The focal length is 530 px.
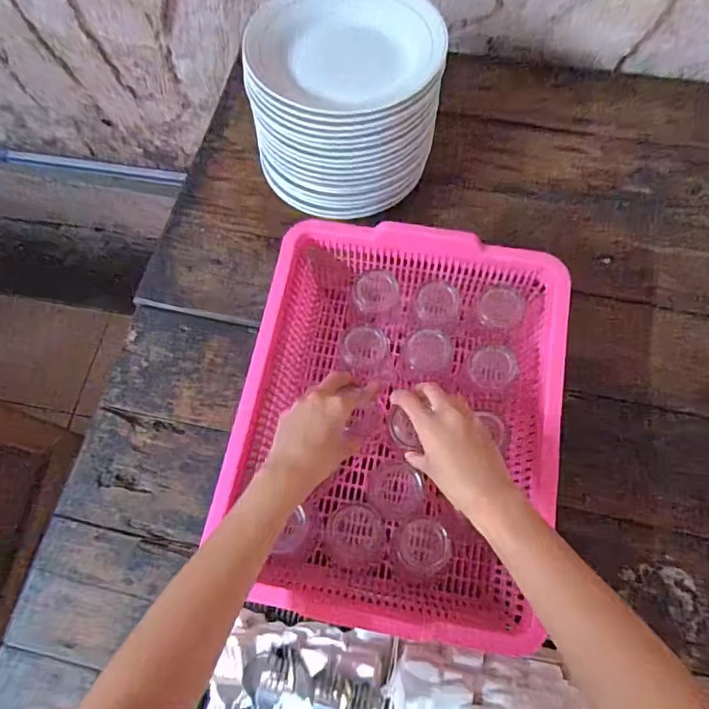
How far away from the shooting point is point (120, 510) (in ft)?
2.00

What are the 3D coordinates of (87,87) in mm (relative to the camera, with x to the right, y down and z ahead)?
(-648, -648, 1275)

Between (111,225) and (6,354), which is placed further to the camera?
(111,225)

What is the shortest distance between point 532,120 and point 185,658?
817mm

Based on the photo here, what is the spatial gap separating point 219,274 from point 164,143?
852 millimetres

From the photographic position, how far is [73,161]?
1.58m

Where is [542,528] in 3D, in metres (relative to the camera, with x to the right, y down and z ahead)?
(0.138, 0.128, 0.387)

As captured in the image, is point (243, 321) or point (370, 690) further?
point (243, 321)

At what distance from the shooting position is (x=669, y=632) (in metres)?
0.55

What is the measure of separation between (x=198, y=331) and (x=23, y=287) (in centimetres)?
143.5

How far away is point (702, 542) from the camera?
0.57 m

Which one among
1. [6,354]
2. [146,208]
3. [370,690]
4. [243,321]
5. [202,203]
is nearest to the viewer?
[370,690]

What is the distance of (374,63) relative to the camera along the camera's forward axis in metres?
0.62

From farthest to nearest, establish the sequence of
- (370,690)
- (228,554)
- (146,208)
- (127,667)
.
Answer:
(146,208), (370,690), (228,554), (127,667)

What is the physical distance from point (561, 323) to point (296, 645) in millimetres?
409

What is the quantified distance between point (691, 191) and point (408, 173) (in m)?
0.42

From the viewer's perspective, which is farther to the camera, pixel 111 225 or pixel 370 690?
pixel 111 225

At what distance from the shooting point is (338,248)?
59.1 centimetres

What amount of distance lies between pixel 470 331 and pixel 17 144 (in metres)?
1.65

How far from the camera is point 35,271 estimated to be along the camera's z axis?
1.78m

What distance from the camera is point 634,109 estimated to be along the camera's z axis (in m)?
0.83

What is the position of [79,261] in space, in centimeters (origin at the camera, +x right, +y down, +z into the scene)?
(-93.2, -31.6, 178.0)

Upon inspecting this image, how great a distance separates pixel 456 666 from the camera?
48.4cm
